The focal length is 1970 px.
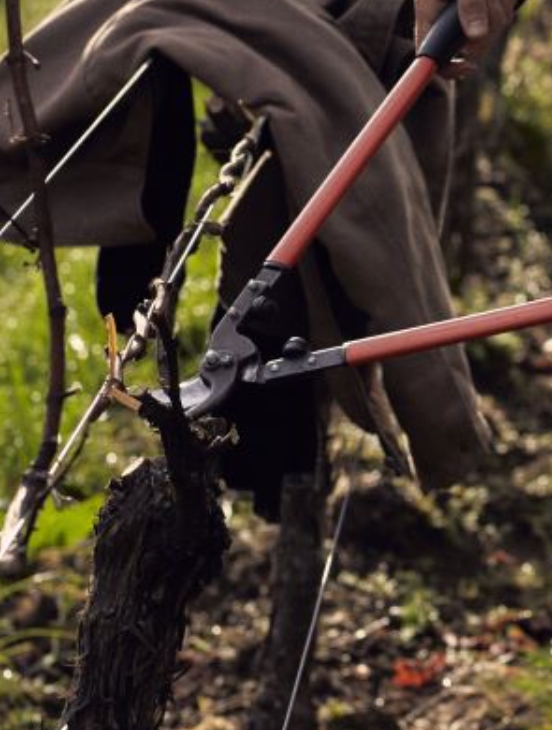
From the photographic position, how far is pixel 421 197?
293 centimetres

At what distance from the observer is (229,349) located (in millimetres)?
2285

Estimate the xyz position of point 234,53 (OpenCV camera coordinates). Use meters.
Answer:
(-0.06, -0.44, 2.75)

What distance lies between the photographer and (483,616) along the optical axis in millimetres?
4125

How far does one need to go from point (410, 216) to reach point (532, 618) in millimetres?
1512

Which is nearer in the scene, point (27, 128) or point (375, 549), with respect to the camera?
point (27, 128)

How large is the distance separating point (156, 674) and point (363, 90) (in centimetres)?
107

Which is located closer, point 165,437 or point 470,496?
point 165,437

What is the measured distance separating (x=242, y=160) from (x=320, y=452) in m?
0.66

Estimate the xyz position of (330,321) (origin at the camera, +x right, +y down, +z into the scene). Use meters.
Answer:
(0.08, -0.06, 2.79)

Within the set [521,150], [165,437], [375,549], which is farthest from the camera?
[521,150]

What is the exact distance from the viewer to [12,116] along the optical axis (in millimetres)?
2787

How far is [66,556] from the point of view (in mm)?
4175

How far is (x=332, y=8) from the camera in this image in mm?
3066

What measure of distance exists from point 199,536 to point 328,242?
0.79 m

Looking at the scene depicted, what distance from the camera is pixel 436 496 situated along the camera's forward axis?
444cm

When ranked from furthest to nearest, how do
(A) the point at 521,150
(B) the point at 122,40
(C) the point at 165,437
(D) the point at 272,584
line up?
(A) the point at 521,150 > (D) the point at 272,584 > (B) the point at 122,40 > (C) the point at 165,437

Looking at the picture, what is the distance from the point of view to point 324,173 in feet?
9.09

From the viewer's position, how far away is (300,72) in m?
2.85

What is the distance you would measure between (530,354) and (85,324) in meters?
1.22

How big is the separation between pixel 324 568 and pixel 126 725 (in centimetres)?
149

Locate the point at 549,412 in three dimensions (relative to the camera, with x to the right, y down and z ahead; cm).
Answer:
(70, 12, 504)

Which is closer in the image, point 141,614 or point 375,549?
point 141,614
